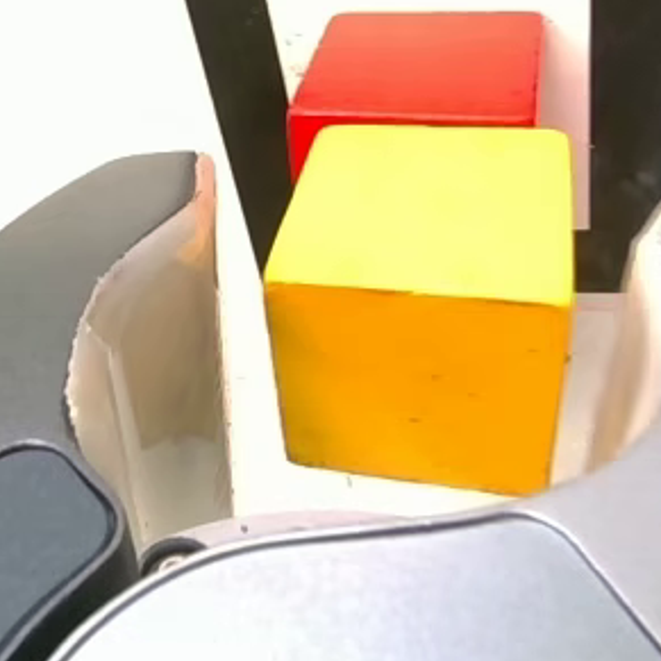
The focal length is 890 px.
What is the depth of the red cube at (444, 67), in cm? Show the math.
Real size ≈ 4.7 cm
Edge pixels: (288, 104), (545, 45)
Apparent size = √((545 − 288)² + (104 − 45)²) = 264 px
Distance from the camera = focal length × real size / apparent size = 890 × 4.7 / 264 = 15.8 cm
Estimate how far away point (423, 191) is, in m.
0.121
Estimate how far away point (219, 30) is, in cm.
19.1
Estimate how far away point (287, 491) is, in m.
0.287
